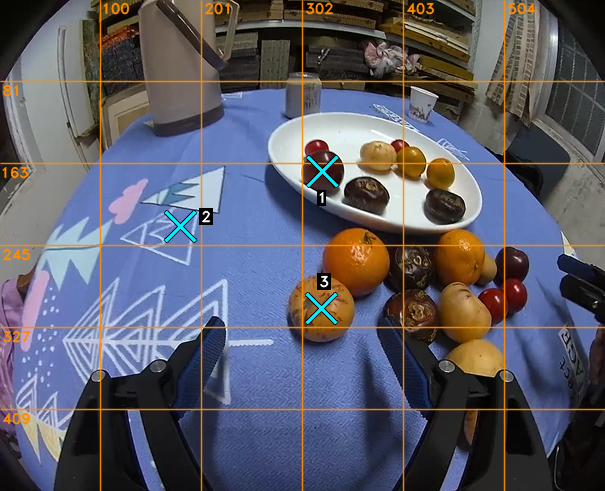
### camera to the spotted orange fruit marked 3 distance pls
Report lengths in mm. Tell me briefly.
121 mm, roughly.

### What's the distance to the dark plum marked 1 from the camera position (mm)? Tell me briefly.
196 mm.

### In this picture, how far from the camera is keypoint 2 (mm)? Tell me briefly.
Keypoint 2 sits about 198 mm away.

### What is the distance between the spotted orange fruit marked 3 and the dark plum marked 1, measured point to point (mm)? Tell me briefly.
roughly 128 mm

